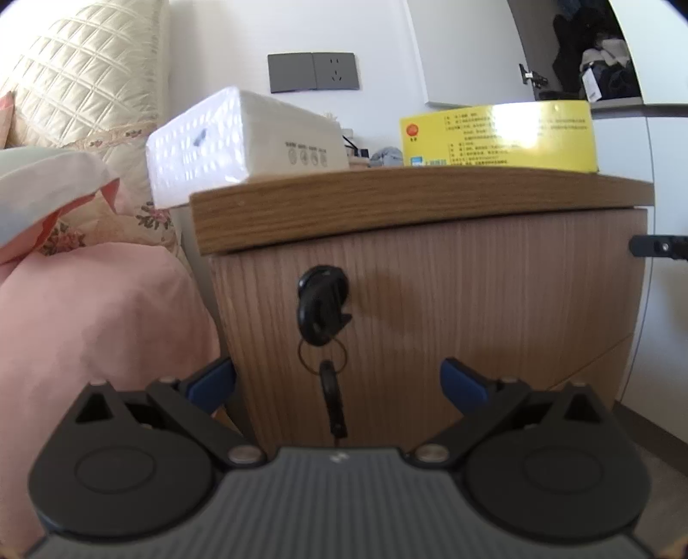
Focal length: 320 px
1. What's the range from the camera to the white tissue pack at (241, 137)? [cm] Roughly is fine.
14
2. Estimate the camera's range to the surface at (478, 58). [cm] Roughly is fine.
57
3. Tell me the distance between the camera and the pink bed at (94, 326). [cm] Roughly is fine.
14
